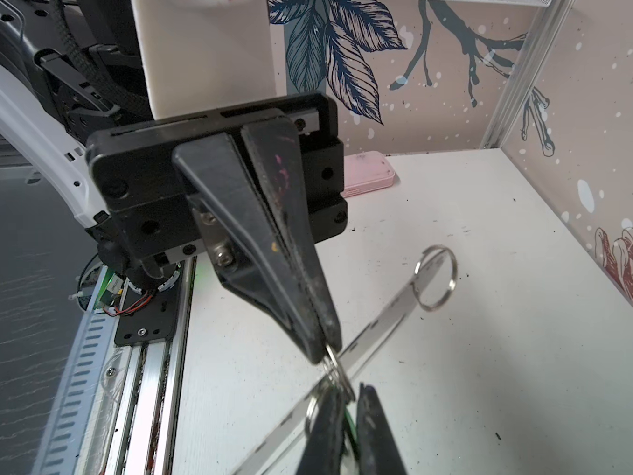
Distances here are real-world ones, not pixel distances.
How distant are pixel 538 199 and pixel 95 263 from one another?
2.766ft

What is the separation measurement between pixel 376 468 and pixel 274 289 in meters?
0.049

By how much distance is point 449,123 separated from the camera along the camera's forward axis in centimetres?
76.1

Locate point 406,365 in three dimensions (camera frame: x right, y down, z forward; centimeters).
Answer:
(12.7, 16.5, 43.3)

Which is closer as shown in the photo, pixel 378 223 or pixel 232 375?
pixel 232 375

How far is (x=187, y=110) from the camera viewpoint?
13.4cm

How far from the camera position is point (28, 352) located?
1.495 feet

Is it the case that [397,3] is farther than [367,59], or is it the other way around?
[367,59]

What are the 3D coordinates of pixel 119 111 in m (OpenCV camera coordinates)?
(-0.130, -0.079, 0.223)

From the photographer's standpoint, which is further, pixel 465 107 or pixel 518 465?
pixel 465 107

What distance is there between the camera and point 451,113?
74.1 cm

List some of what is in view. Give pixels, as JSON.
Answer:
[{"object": "small ring", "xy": [337, 373]}, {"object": "green-tagged key", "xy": [352, 424]}, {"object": "larger ring", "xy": [435, 278]}]

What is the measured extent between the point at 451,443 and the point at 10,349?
570 millimetres

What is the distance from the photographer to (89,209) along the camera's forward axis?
0.370 m

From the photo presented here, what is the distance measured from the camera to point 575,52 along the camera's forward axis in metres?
0.558

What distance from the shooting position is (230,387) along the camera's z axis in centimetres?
42.4

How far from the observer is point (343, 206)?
0.542 ft

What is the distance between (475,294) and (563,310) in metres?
0.144
